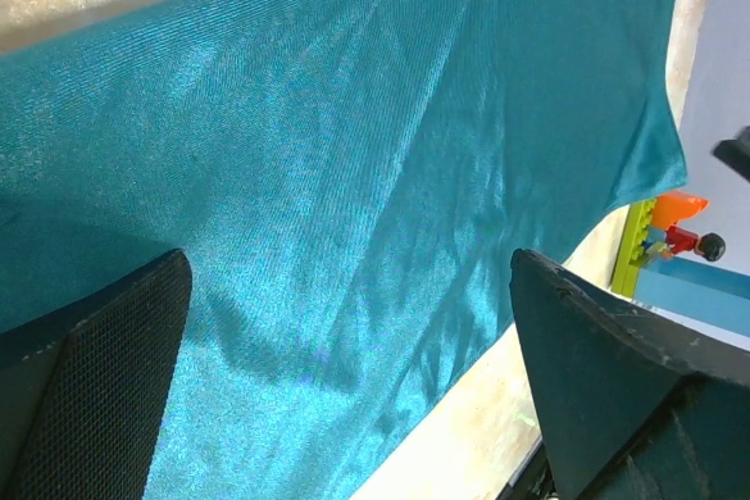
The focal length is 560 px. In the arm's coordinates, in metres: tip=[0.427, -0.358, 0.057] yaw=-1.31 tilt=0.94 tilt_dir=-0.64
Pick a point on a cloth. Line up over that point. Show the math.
Cloth: at (309, 141)
Where the gripper would land: (263, 227)
Offset right in the image ≈ 0.019 m
Offset up in the image ≈ 0.024 m
Image right, in the arm's axes = (cos(yaw), sin(yaw)) = (cos(-1.31), sin(-1.31)) = (0.258, -0.966)
Image up, in the arm's axes = (-sin(yaw), cos(yaw)) = (0.966, 0.258)
Move = offset right * image right + offset up * image up = 0.019 * (0.258, -0.966) + 0.024 * (0.966, 0.258) = (0.028, -0.012) m
Goal = tip + move = (0.427, -0.358) + (0.028, -0.012) = (0.455, -0.370) m
Length of the move = sqrt(0.028^2 + (-0.012)^2) = 0.030 m
Lined up before the move (within 0.02 m)? 0.030 >= 0.02, so no
